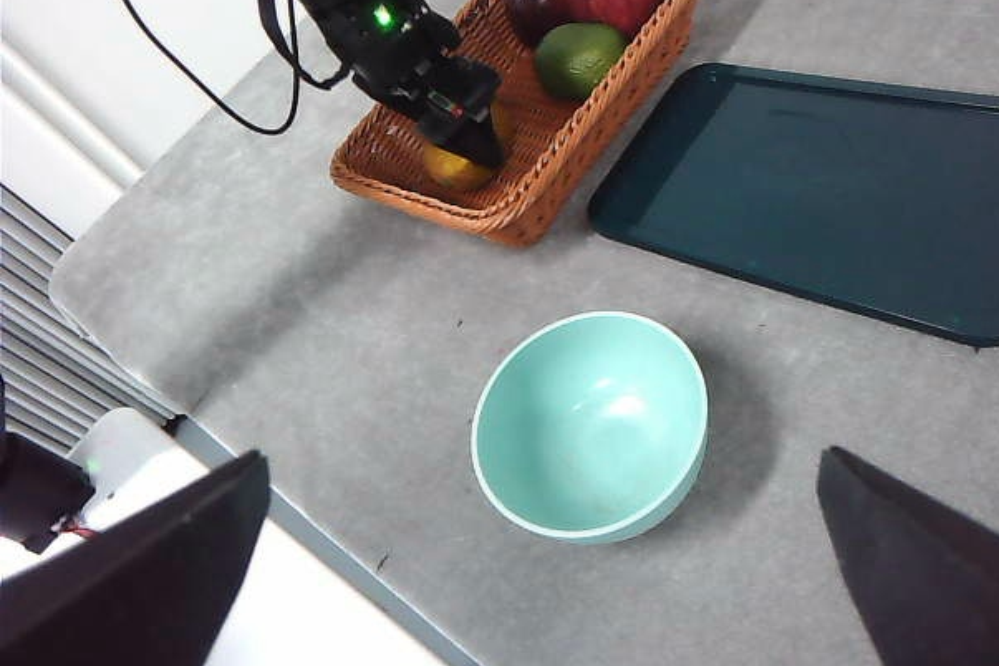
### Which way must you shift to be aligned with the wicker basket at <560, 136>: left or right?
I'd say right.

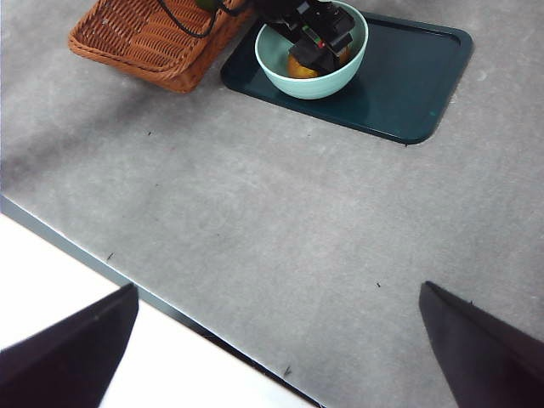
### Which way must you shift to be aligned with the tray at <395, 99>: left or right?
I'd say right.

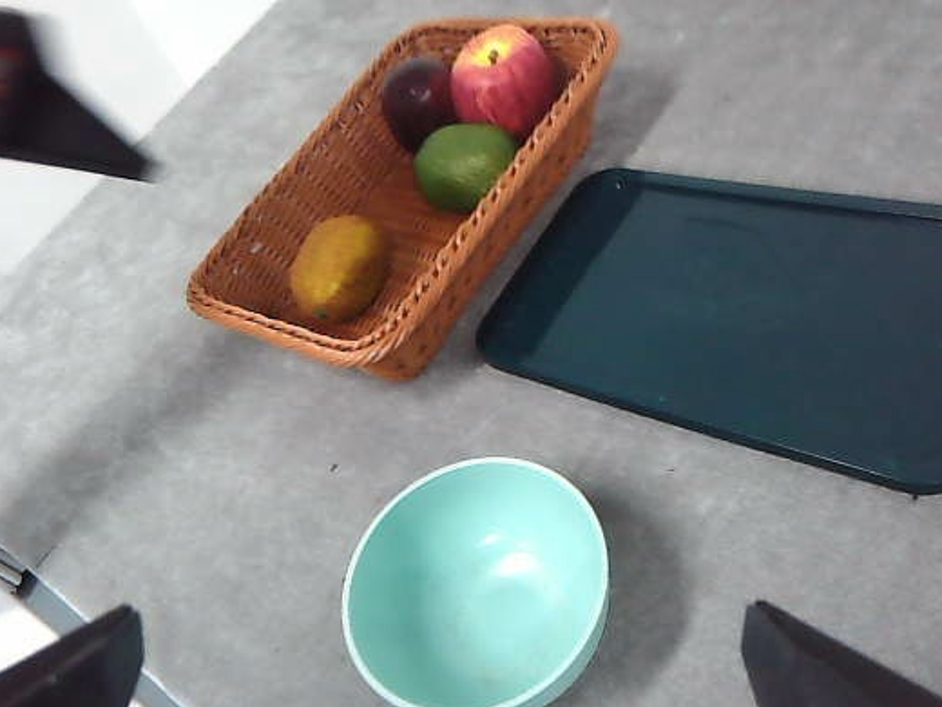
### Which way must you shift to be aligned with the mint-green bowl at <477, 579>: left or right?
I'd say right.

